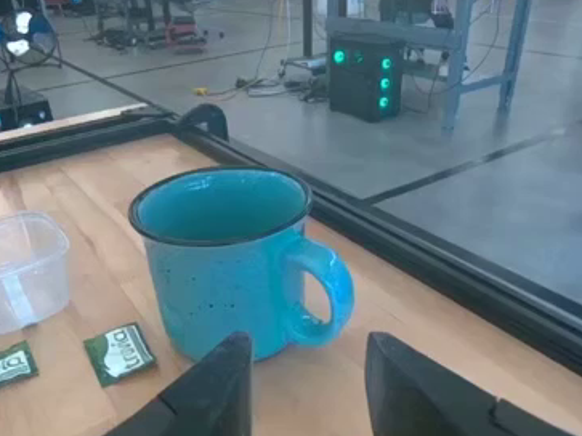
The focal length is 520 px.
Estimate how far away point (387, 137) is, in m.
3.204
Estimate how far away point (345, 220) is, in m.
0.468
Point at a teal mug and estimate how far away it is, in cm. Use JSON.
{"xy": [222, 266], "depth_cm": 29.2}
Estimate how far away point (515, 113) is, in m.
3.402
